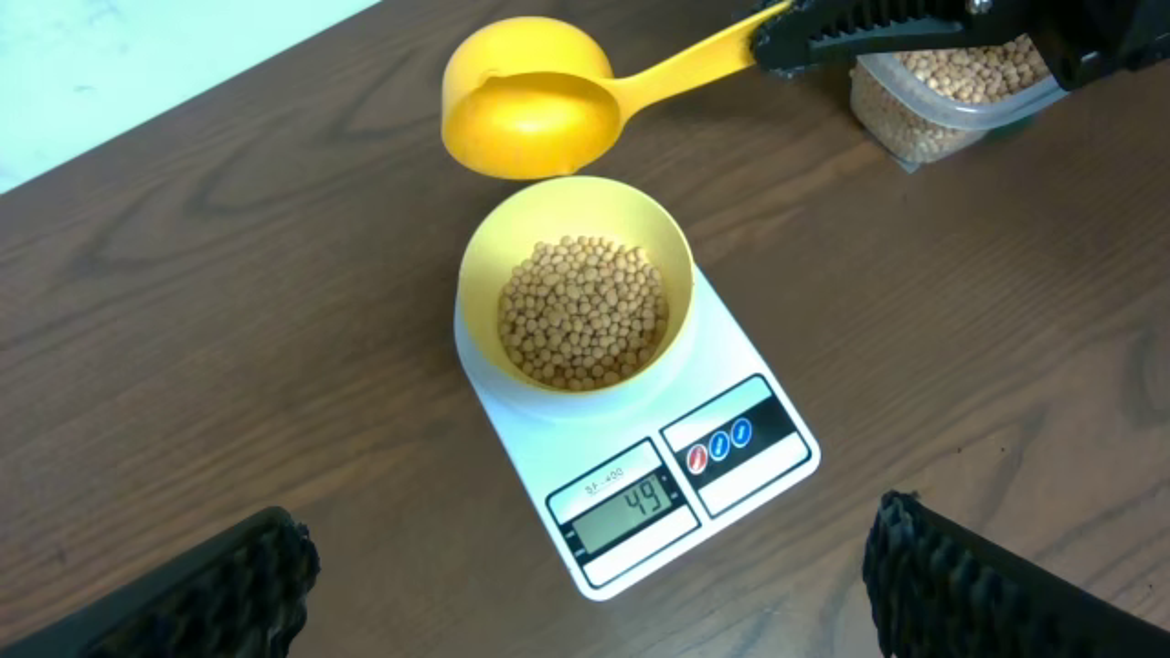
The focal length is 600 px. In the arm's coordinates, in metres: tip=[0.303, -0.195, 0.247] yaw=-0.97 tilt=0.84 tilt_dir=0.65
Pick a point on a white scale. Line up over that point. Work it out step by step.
White scale: at (644, 476)
Going straight down, the gripper lands at: (613, 561)
Error right in the picture ≈ 0.017 m
Error up in the picture ≈ 0.044 m
Picture right, in the arm's axes = (cos(yaw), sin(yaw)) = (cos(-0.97), sin(-0.97)) = (0.565, -0.825)
Picture up, in the arm's axes = (-sin(yaw), cos(yaw)) = (0.825, 0.565)
Move = error right × picture right + error up × picture up = 0.017 × (0.565, -0.825) + 0.044 × (0.825, 0.565) = (0.046, 0.011) m
Target = tip + move = (0.303, -0.195) + (0.046, 0.011) = (0.349, -0.184) m
Length of the move = √(0.046² + 0.011²) = 0.047 m
Lined up already (within 0.02 m)? 0.047 ≥ 0.02, so no
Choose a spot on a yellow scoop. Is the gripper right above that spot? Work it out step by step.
Yellow scoop: at (538, 103)
Going straight down, the gripper lands at: (613, 561)
Error right in the picture ≈ -0.022 m
Error up in the picture ≈ 0.148 m
Picture right, in the arm's axes = (cos(yaw), sin(yaw)) = (cos(-0.97), sin(-0.97)) = (0.565, -0.825)
Picture up, in the arm's axes = (-sin(yaw), cos(yaw)) = (0.825, 0.565)
Move = error right × picture right + error up × picture up = -0.022 × (0.565, -0.825) + 0.148 × (0.825, 0.565) = (0.110, 0.102) m
Target = tip + move = (0.303, -0.195) + (0.110, 0.102) = (0.413, -0.093) m
Length of the move = √(0.110² + 0.102²) = 0.150 m
Lined up (within 0.02 m)? 0.150 ≥ 0.02, so no
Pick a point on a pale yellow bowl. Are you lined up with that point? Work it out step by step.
Pale yellow bowl: at (574, 207)
Going straight down, the gripper lands at: (613, 561)
Error right in the picture ≈ -0.020 m
Error up in the picture ≈ 0.186 m
Picture right, in the arm's axes = (cos(yaw), sin(yaw)) = (cos(-0.97), sin(-0.97)) = (0.565, -0.825)
Picture up, in the arm's axes = (-sin(yaw), cos(yaw)) = (0.825, 0.565)
Move = error right × picture right + error up × picture up = -0.020 × (0.565, -0.825) + 0.186 × (0.825, 0.565) = (0.142, 0.122) m
Target = tip + move = (0.303, -0.195) + (0.142, 0.122) = (0.445, -0.073) m
Length of the move = √(0.142² + 0.122²) = 0.187 m
Lined up (within 0.02 m)? 0.187 ≥ 0.02, so no
